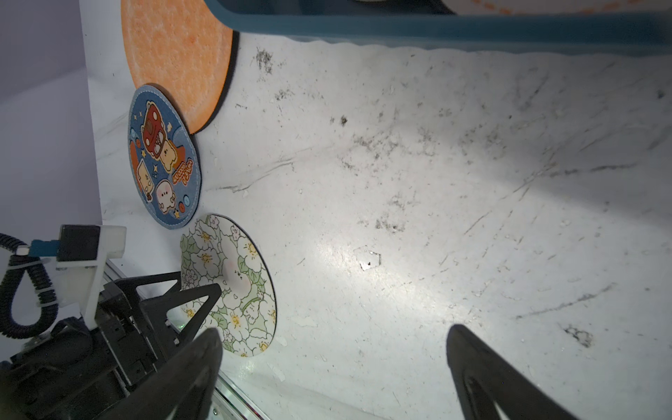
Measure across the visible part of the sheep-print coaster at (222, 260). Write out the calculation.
True size ≈ 18.0 cm
Opposite edges: (200, 218), (256, 354)
Size in pixels = √((256 − 200)² + (354 − 218)²) = 147 px
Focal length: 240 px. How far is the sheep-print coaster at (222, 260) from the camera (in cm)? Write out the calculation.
Depth = focal length × true size / size in pixels = 240 × 18.0 / 147 = 29.4 cm
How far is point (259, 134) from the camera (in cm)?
23.9
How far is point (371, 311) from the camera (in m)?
0.21
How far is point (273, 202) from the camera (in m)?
0.24
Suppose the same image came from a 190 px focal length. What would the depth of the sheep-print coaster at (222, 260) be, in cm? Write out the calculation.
Depth = focal length × true size / size in pixels = 190 × 18.0 / 147 = 23.3 cm
